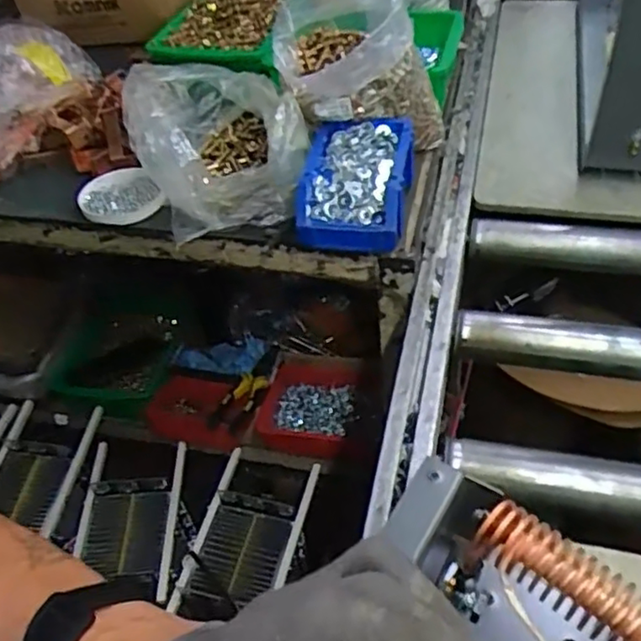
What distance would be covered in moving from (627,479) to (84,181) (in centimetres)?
64.7

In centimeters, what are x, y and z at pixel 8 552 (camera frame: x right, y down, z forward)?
(-17.9, 13.3, 36.8)

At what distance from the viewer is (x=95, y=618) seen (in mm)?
316

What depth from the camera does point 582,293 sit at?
0.907 m

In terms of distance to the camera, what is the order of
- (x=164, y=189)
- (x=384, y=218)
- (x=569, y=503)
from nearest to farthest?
(x=569, y=503)
(x=384, y=218)
(x=164, y=189)

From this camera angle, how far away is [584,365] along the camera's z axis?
606mm

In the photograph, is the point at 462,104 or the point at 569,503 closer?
the point at 569,503

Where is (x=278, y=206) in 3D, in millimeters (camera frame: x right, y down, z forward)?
(-45, -121, 682)

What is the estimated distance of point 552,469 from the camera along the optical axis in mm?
515

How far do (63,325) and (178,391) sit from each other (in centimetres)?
29.6

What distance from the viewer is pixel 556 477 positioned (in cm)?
50.6

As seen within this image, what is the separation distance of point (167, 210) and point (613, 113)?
493mm

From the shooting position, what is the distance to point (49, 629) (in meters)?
0.315

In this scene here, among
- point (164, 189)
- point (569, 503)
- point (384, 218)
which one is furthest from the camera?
point (164, 189)

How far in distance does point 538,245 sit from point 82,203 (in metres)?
0.514

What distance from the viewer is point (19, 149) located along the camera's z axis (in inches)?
31.01

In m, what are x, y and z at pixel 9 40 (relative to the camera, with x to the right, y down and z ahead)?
(-0.374, -0.337, 0.773)

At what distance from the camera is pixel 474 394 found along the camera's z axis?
1.011 meters

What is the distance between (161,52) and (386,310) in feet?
1.619

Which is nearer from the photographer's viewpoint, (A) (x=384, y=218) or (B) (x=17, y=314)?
(A) (x=384, y=218)

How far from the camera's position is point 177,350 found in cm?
105.6

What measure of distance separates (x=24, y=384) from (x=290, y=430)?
0.428 meters

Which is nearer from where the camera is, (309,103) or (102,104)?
(309,103)
